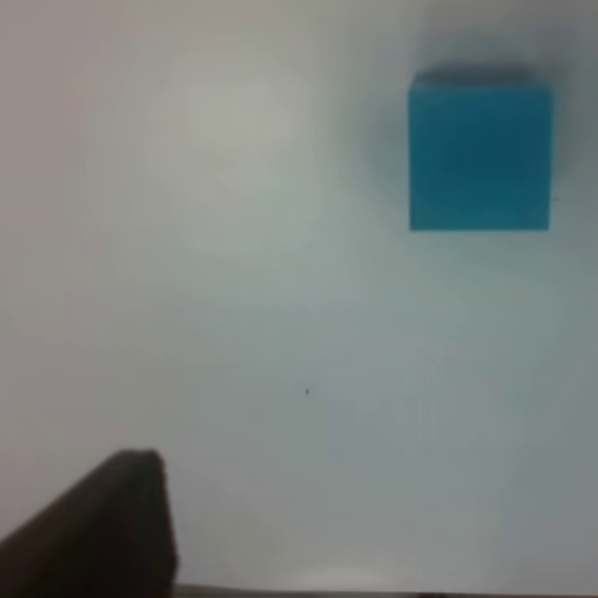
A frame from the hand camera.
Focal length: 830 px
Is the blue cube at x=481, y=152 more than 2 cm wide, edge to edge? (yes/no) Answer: Yes
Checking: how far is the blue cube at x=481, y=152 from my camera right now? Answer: About 23.0 cm from the camera.
